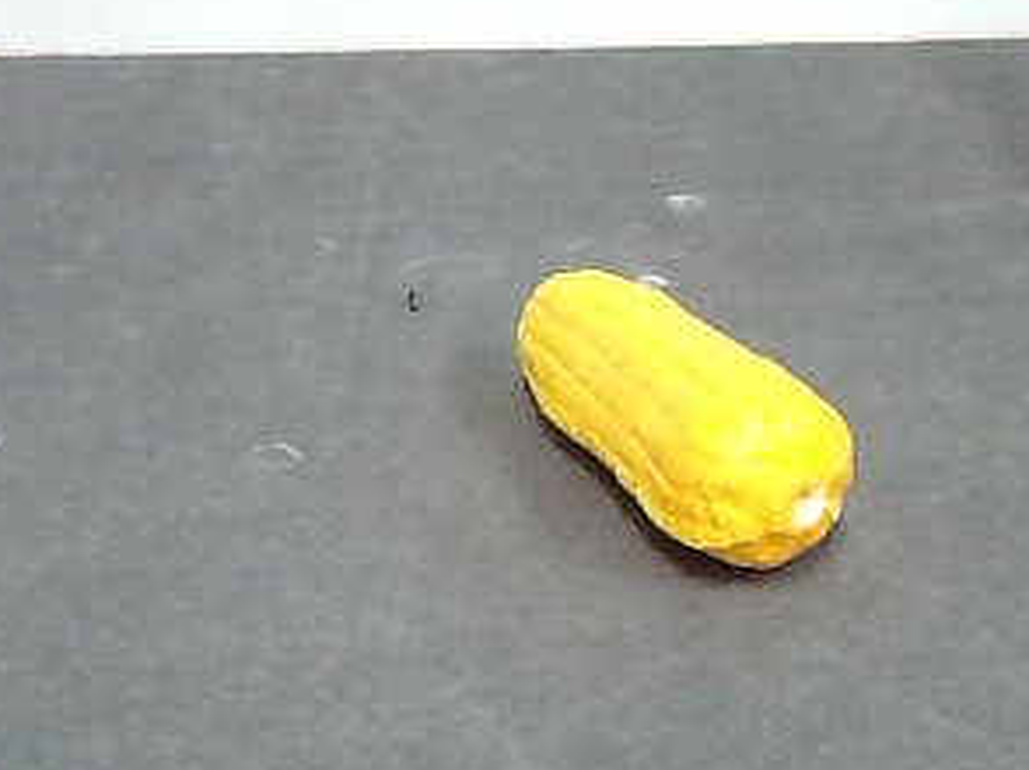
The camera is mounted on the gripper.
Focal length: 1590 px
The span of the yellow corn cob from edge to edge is 47 mm.
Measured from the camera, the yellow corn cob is 361 mm away.
